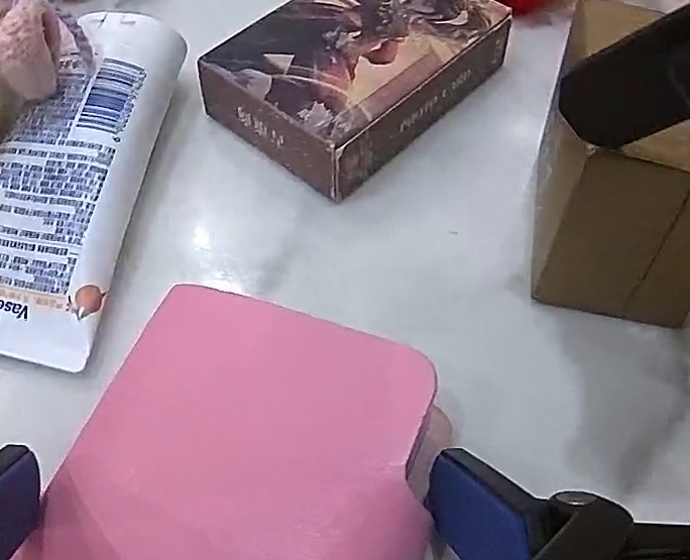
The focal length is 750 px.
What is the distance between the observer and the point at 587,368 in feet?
0.598

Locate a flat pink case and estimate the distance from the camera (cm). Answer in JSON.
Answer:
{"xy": [237, 495], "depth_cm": 13.5}

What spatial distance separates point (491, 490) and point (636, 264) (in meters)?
0.079

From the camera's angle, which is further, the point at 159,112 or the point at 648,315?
the point at 159,112

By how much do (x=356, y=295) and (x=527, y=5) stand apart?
0.134 m

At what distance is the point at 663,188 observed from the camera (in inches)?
5.90

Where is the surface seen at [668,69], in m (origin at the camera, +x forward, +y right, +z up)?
(0.121, 0.058, 0.037)

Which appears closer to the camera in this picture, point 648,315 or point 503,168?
point 648,315

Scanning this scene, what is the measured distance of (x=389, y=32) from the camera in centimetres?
21.8

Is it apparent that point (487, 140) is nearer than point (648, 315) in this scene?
No

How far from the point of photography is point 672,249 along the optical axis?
16.5 cm

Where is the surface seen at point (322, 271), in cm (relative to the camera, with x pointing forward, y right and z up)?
(19.8, -0.6, 0.2)

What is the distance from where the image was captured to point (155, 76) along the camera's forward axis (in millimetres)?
209

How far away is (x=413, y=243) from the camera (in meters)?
0.203

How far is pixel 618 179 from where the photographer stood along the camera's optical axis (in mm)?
151

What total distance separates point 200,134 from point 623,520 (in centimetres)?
17.3

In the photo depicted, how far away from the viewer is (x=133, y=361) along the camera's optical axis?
15.6cm

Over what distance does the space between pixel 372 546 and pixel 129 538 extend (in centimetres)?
4.5
